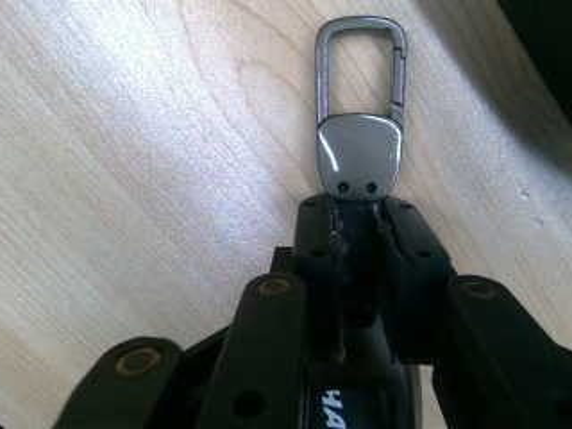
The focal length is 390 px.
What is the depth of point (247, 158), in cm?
10.2
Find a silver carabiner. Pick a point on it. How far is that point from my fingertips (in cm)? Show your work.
Where the fingertips would meet: pixel (351, 237), depth ≈ 11.2 cm
Silver carabiner: pixel (360, 138), depth ≈ 8.0 cm
Ahead = object depth - fingertip depth = 8.0 - 11.2 = -3.2 cm
Right of the fingertips ≈ -0.1 cm
Down from the fingertips ≈ -2.2 cm
Straight-line distance = sqrt(ahead^2 + right^2 + down^2) = sqrt((-3.2)^2 + (-0.1)^2 + (-2.2)^2) = 3.9 cm
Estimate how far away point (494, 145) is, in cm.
10.0
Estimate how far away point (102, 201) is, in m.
0.106
